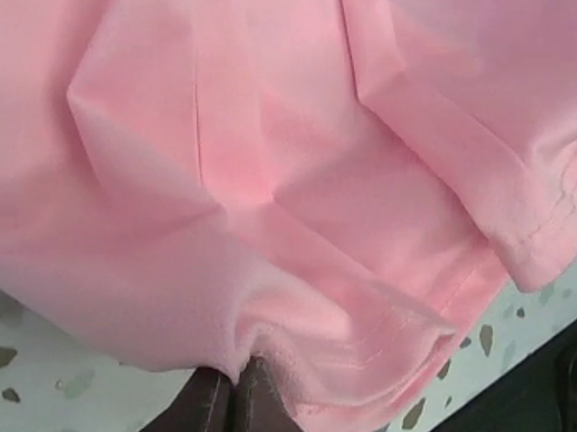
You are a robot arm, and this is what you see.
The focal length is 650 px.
Q1. How far back from the lens is the pink cloth at (x=280, y=158)?
Options: 0.233 metres | 0.358 metres | 0.551 metres
A1. 0.233 metres

Q2. Give the range difference of the surface at (x=228, y=43) relative to the surface at (x=276, y=422).
Options: 0.113 metres | 0.159 metres | 0.080 metres
A2. 0.113 metres

Q3. Please report the distance between the lens and the surface at (x=303, y=32).
Options: 0.092 metres | 0.374 metres | 0.147 metres | 0.234 metres
A3. 0.234 metres

Q4. Depth reading at the surface at (x=415, y=148)?
Options: 0.237 metres | 0.080 metres | 0.165 metres | 0.115 metres
A4. 0.237 metres

Q5. please estimate depth for the surface at (x=534, y=12)
Options: 0.470 metres | 0.840 metres | 0.263 metres
A5. 0.263 metres

Q6. Which is the more faraway one, the surface at (x=260, y=120) or the surface at (x=38, y=55)?
Options: the surface at (x=260, y=120) | the surface at (x=38, y=55)
A6. the surface at (x=260, y=120)

